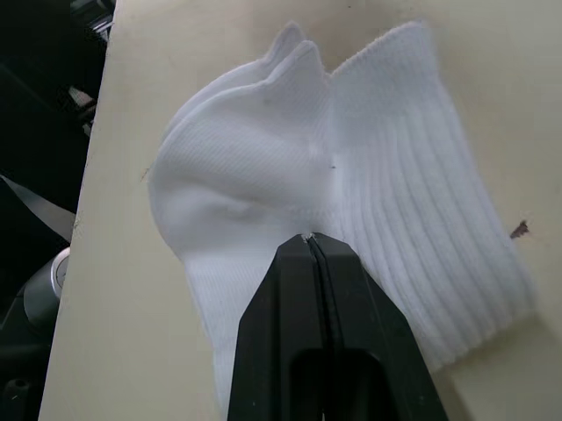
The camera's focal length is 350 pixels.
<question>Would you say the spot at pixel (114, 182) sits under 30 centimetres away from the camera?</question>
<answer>Yes</answer>
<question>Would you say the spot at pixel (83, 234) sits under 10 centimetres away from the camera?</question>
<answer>No</answer>
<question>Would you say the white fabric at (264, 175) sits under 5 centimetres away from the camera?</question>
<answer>No</answer>
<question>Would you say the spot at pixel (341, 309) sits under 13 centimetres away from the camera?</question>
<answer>Yes</answer>
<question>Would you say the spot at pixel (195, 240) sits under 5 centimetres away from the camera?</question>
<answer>No</answer>
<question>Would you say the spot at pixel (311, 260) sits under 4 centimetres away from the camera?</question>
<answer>No</answer>
